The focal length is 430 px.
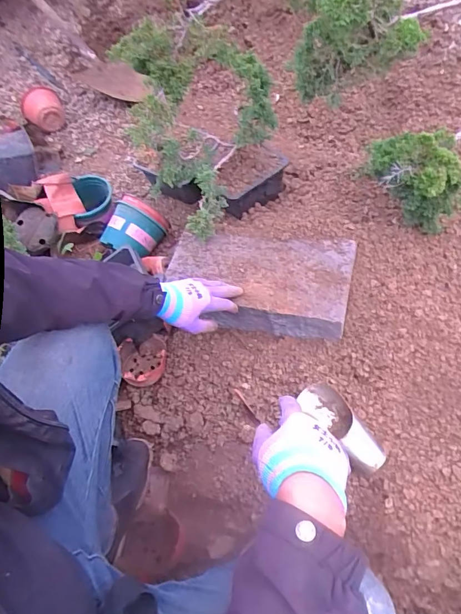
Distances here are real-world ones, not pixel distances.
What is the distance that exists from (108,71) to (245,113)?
85.0cm

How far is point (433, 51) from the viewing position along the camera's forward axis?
108.9 cm

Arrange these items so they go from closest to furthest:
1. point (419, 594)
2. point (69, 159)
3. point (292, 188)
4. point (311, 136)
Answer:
point (419, 594), point (292, 188), point (311, 136), point (69, 159)

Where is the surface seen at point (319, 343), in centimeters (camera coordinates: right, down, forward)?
(16.6, 6.9, 80.3)

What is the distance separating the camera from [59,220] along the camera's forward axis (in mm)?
1060

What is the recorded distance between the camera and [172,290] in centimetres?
70.4

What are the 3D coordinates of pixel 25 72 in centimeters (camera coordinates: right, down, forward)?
(-79.9, -91.6, 168.5)

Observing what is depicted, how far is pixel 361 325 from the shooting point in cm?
77.9

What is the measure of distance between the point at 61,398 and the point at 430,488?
23.34 inches

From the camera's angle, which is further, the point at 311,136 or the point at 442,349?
the point at 311,136

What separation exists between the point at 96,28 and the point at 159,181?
1.03 m

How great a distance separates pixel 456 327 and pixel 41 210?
3.077 ft

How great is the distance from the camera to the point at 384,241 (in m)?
0.85

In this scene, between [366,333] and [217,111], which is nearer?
[366,333]

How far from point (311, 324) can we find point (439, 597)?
46.2 centimetres

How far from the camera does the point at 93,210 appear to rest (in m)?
1.12

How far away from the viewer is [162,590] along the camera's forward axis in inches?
17.65

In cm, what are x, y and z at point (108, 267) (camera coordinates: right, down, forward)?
(-16.9, -5.5, 59.5)

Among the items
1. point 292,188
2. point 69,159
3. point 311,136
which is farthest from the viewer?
point 69,159

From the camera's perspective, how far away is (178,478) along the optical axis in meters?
0.81

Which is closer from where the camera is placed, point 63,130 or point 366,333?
point 366,333

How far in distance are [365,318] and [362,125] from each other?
0.65 metres

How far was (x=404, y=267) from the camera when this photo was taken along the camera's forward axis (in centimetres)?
81.3
